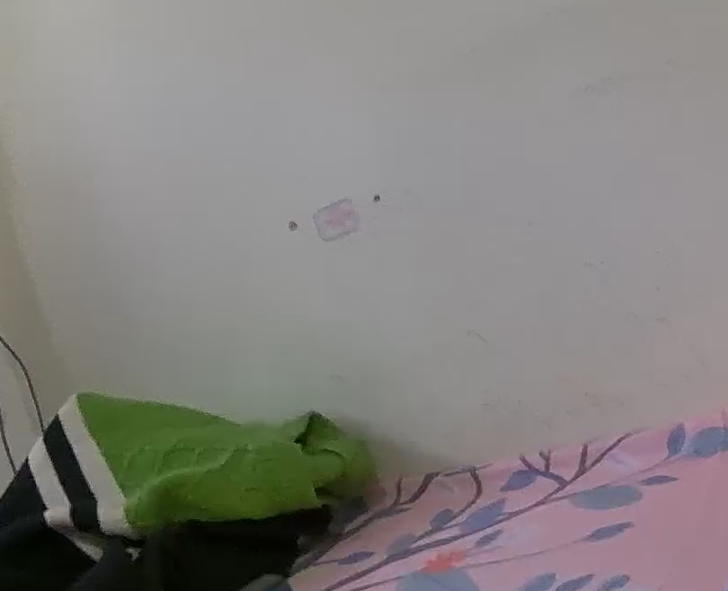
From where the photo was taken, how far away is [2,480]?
75.1 cm

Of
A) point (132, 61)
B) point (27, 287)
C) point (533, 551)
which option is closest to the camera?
point (533, 551)

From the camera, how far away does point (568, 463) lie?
40.8cm

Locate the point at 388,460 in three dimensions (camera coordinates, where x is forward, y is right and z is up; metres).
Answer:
(0.502, 0.018, -0.126)

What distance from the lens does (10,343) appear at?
2.588ft

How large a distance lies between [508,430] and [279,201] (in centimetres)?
24.1

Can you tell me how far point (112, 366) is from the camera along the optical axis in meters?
0.671

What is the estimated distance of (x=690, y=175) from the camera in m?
0.344

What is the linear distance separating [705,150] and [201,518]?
37.9cm

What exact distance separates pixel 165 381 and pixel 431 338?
0.976 ft

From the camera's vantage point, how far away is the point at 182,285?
0.584 meters

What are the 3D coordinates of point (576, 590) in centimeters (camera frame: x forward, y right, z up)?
(25.3, 8.8, -12.5)

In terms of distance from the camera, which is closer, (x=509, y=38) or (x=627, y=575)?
(x=627, y=575)

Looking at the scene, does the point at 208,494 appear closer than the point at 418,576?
No

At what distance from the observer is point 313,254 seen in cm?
50.0

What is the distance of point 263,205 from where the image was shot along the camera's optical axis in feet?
1.695

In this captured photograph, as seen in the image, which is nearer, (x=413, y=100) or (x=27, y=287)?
(x=413, y=100)

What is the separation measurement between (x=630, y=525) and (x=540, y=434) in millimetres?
136

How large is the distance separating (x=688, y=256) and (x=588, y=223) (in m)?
0.063

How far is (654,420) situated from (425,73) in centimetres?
27.0

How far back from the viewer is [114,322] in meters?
0.652

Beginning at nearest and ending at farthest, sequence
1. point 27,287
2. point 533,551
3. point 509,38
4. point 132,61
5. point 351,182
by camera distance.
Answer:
point 533,551, point 509,38, point 351,182, point 132,61, point 27,287

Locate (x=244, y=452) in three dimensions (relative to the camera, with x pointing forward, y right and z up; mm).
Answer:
(434, -82, -101)
